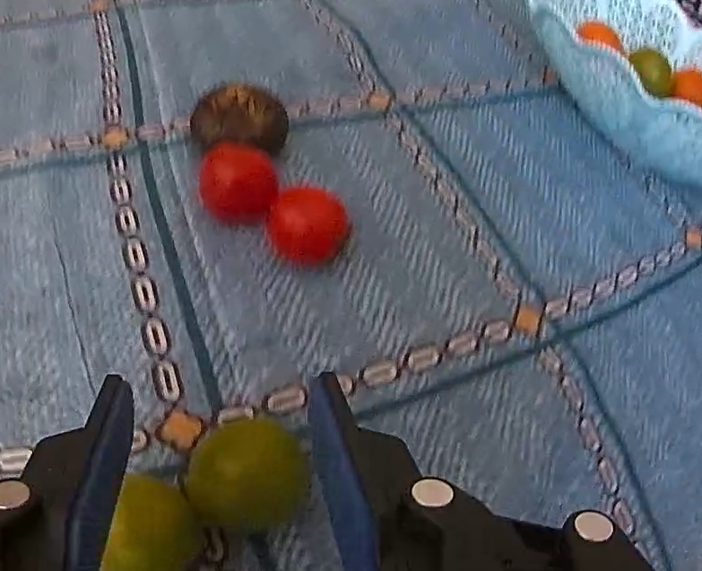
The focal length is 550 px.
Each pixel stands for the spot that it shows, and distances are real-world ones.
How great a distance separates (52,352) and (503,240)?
170 mm

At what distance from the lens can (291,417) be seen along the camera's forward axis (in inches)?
6.03

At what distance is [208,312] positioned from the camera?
167 mm

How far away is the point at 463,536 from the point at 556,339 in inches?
5.26

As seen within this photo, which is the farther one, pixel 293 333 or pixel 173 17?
pixel 173 17

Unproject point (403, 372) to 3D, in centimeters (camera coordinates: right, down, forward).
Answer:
(1.7, 2.7, 17.2)

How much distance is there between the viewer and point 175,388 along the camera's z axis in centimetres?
15.0

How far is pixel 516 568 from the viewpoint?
0.236ft

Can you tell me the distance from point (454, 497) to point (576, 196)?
20.0 centimetres

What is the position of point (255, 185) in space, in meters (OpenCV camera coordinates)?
(-0.031, -0.033, 0.179)

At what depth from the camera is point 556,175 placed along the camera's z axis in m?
0.249

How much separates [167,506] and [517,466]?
104 mm

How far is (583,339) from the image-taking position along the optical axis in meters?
0.196

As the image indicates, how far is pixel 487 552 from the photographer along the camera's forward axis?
7.1 cm

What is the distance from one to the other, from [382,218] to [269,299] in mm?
59

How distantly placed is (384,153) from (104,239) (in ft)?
0.401

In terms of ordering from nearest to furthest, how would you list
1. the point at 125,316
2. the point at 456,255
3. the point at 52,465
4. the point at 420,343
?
the point at 52,465 → the point at 125,316 → the point at 420,343 → the point at 456,255

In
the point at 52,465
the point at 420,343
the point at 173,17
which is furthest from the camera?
the point at 173,17

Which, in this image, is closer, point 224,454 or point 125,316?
point 224,454

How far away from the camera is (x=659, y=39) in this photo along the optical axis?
1.089 ft

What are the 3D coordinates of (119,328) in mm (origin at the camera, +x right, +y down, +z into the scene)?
(-70, 14, 157)

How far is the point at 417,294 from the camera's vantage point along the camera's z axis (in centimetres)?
19.1

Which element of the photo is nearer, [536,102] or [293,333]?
[293,333]
